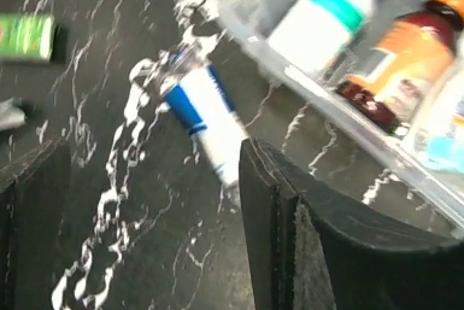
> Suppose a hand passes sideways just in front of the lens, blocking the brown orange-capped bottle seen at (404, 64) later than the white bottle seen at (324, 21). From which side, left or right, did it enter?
Left
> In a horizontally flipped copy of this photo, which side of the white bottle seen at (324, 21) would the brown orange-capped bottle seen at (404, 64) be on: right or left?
Left
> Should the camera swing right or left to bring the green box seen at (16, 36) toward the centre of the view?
Left
